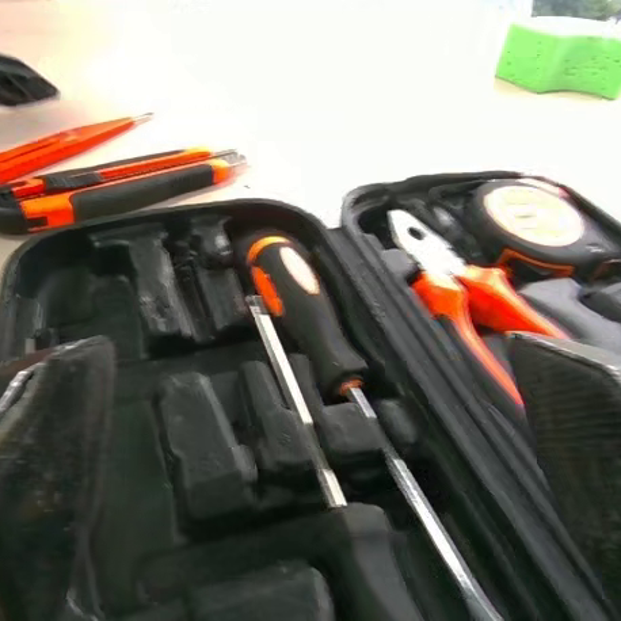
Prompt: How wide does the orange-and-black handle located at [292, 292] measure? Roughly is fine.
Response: About 1 in.

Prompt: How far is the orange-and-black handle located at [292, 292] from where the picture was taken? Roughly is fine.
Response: About 9 in.

